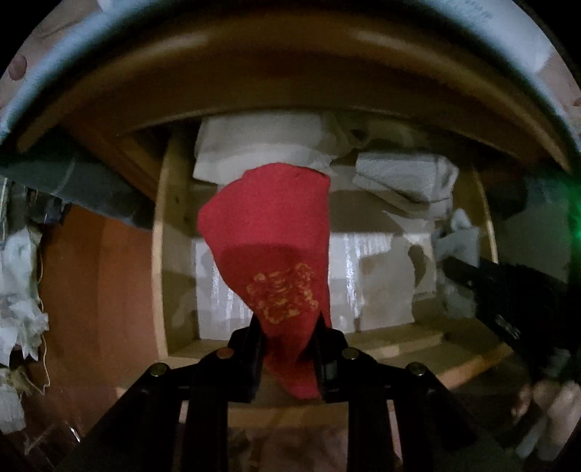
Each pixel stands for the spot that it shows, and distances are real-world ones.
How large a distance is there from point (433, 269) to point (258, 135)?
24.9 centimetres

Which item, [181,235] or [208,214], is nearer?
[208,214]

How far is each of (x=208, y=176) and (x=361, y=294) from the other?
0.20 meters

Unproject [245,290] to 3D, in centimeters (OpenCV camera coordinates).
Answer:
(-2.0, 1.9, 10.3)

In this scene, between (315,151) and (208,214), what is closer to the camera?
(208,214)

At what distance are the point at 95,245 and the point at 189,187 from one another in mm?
525

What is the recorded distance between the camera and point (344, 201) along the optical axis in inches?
9.56

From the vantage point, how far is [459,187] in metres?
0.21

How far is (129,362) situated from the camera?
0.44 m

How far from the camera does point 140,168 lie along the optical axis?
171 mm

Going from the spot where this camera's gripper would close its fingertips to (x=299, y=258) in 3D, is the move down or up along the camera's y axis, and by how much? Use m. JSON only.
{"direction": "up", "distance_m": 0.031}

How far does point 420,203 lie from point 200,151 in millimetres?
222

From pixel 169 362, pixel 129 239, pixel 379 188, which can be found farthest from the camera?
pixel 129 239

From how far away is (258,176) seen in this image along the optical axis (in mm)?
103

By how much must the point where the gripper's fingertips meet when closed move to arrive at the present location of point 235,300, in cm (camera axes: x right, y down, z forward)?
(-5.3, 1.7, 9.3)

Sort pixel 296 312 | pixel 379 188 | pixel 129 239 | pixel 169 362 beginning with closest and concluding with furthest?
pixel 296 312
pixel 169 362
pixel 379 188
pixel 129 239

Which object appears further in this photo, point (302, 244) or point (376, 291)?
point (376, 291)

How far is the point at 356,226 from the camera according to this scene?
239 mm

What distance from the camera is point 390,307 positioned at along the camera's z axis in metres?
0.23

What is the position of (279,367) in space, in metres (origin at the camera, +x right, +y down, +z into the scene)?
(-0.004, 0.059, 0.101)

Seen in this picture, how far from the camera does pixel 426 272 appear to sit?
23.3cm

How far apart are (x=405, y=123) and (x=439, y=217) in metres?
0.17

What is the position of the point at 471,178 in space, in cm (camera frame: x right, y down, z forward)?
(21.8, -8.5, 18.7)

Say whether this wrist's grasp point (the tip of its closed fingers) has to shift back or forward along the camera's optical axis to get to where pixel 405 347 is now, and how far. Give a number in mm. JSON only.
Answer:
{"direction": "forward", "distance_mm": 39}

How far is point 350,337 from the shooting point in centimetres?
20.9

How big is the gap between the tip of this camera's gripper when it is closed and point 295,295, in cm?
3.9

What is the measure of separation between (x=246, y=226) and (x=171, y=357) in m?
0.15
